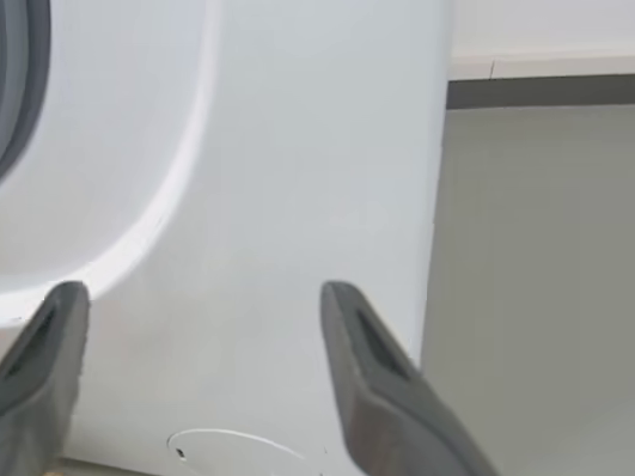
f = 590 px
how about pixel [0, 465], is it farther than 3 cm from the camera

Yep

Work out how far pixel [362, 183] is from the camera's viewpoint. In centimetres, please. Just the number.

22.4

Depth-wise, pixel [621, 81] or pixel [307, 121]: which comes first?

pixel [307, 121]

Depth to pixel [543, 451], please. In centimetres, please. Just the number.

51.7

is pixel [142, 53] further away than 28 cm from cam

Nope

